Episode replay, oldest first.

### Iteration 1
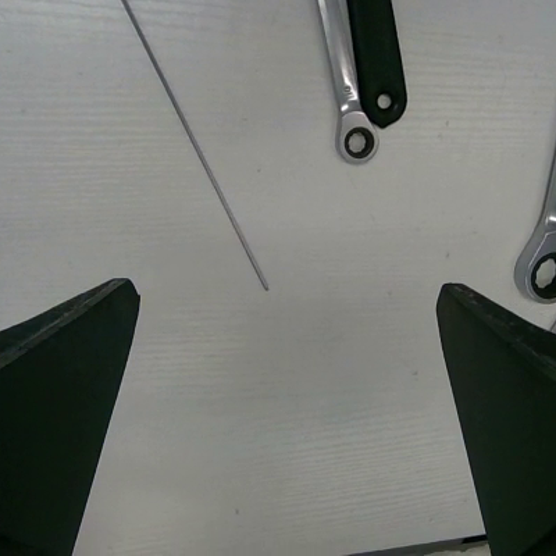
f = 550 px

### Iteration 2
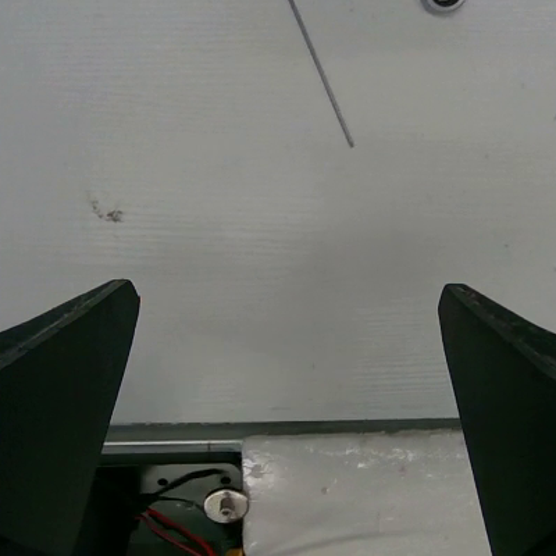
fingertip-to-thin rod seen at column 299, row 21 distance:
6 in.

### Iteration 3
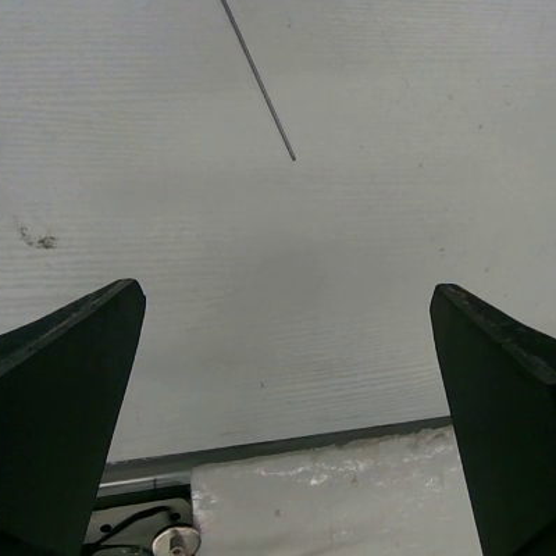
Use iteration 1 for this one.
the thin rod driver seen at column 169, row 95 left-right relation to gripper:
Left.
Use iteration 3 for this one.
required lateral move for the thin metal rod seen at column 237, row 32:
Left.
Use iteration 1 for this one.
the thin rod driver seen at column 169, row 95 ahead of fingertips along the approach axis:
5 in.
